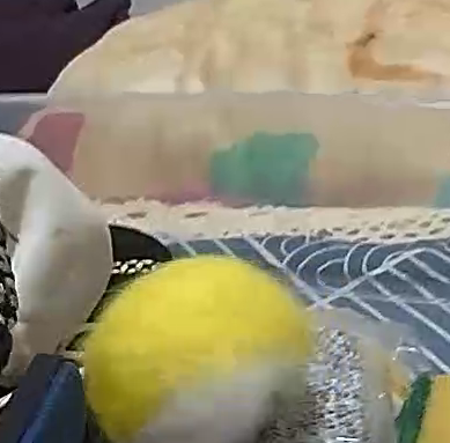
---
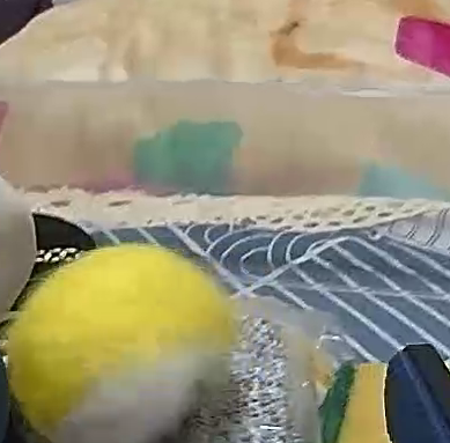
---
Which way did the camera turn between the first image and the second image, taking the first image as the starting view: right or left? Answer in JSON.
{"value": "right"}

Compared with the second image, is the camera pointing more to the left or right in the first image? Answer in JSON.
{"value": "left"}

